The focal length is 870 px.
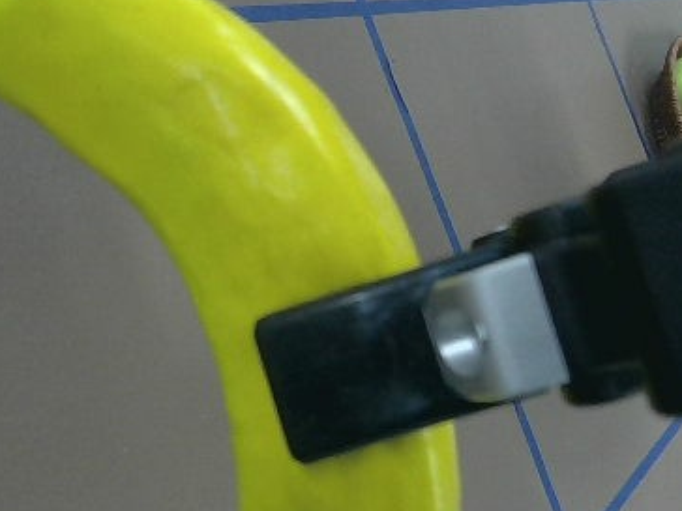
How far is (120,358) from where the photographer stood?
14.48 inches

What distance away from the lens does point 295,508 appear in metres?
0.14

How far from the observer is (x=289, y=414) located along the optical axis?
12.5 centimetres

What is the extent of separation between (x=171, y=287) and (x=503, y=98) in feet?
1.26

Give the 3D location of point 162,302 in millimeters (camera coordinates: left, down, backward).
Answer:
(81, 21, -393)

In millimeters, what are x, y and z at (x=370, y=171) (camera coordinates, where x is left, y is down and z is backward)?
(-5, -14, -144)

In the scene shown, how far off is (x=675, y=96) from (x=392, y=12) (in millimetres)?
426

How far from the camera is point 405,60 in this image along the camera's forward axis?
601mm

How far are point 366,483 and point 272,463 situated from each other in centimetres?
1.5

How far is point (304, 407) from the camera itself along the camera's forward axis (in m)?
0.12

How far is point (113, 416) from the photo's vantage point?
358 millimetres

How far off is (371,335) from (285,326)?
0.01 metres

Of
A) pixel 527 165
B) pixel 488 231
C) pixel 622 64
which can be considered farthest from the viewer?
pixel 622 64

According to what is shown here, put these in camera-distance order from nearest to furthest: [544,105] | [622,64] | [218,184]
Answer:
1. [218,184]
2. [544,105]
3. [622,64]

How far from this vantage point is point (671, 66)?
917 mm

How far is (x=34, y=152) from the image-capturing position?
1.198 ft

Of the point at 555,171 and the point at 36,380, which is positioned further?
the point at 555,171

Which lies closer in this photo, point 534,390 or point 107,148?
point 534,390

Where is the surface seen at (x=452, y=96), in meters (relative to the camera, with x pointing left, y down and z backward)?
(-0.081, -0.115, -0.636)

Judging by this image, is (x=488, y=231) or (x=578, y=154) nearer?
(x=488, y=231)

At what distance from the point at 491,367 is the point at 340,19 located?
477 millimetres

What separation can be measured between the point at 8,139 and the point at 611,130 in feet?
2.06

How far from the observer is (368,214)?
13.7 centimetres
